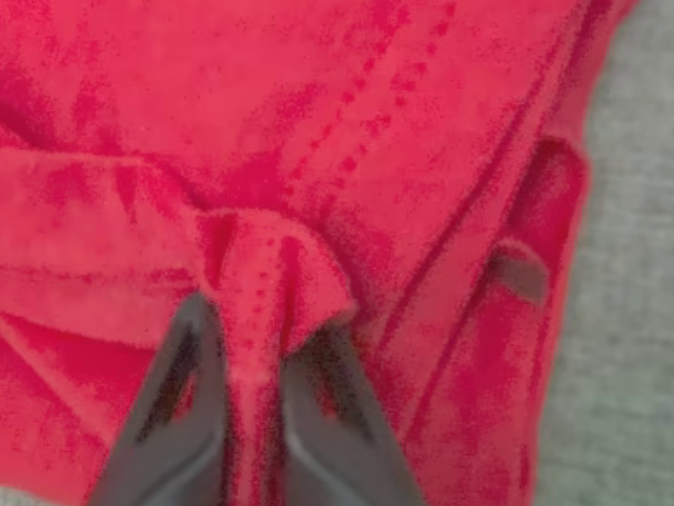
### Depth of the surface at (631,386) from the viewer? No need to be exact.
roughly 112 millimeters

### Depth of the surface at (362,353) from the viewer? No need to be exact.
roughly 107 millimeters

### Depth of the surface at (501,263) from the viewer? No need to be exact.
roughly 113 millimeters

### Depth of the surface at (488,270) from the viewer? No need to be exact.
roughly 114 millimeters

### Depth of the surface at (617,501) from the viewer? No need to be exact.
roughly 110 millimeters

